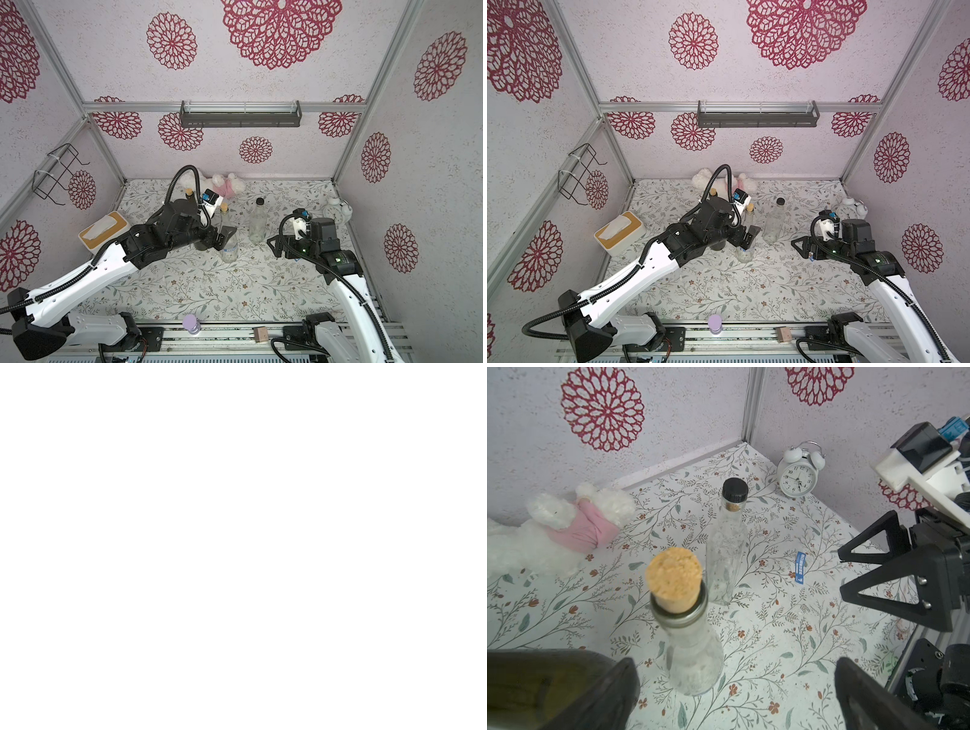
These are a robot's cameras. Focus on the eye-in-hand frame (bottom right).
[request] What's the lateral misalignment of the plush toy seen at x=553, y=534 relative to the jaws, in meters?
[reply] 0.31m left
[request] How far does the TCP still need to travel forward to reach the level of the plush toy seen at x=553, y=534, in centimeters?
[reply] 26cm
